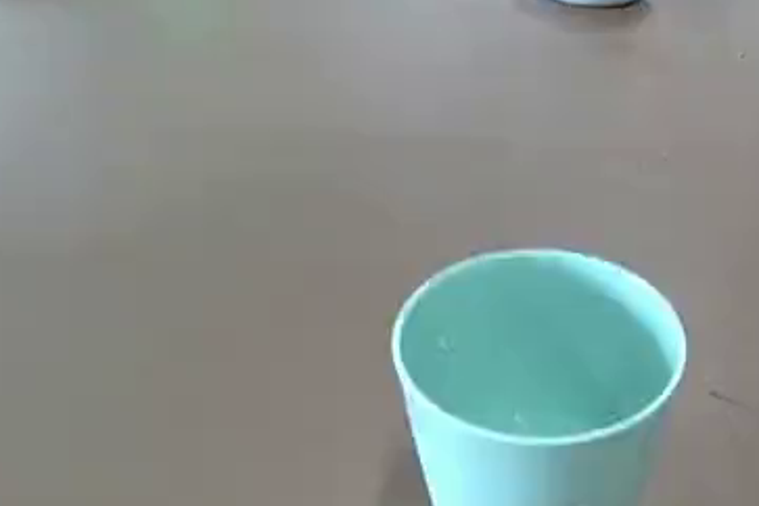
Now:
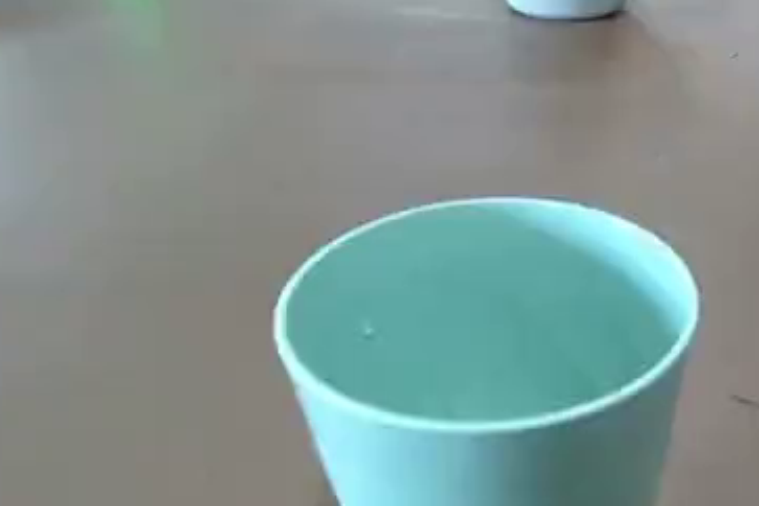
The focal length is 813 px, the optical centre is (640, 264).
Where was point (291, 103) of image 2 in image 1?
[338, 84]
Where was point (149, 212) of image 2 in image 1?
[224, 191]
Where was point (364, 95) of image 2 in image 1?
[403, 79]
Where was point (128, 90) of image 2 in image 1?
[191, 62]
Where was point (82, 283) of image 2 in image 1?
[177, 257]
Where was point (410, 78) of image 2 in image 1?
[444, 63]
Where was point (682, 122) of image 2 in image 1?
[688, 126]
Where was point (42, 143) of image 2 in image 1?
[123, 114]
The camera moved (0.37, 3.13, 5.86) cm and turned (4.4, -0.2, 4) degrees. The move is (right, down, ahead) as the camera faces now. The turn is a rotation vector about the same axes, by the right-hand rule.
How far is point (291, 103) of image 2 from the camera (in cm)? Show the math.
Match in image 1: (338, 84)
Lens distortion: small
Without the rotation = (338, 84) rotated by (-4.4, 0.2, -4) degrees = (336, 170)
Disparity in y = 170 − 103 = 67 px
Pixels from centre = 170 − 264 = -94 px
Depth = (focal length × move down − pixels from centre × move ahead) ÷ disparity = (813 × 3.13 − (-94) × 5.86) ÷ 67 = (2544.69 − (-550.84)) ÷ 67 = 3095.53 ÷ 67 = 46.2 cm
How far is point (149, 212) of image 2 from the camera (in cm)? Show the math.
Match in image 1: (224, 191)
Lens distortion: small
Without the rotation = (224, 191) rotated by (-4.4, 0.2, -4) degrees = (227, 283)
Disparity in x = 227 − 149 = 78 px
Pixels from centre = 227 − 640 = -413 px
Depth = (focal length × move right − pixels from centre × move ahead) ÷ disparity = (813 × 0.37 − (-413) × 5.86) ÷ 78 = (300.81 − (-2420.18)) ÷ 78 = 2720.99 ÷ 78 = 34.9 cm
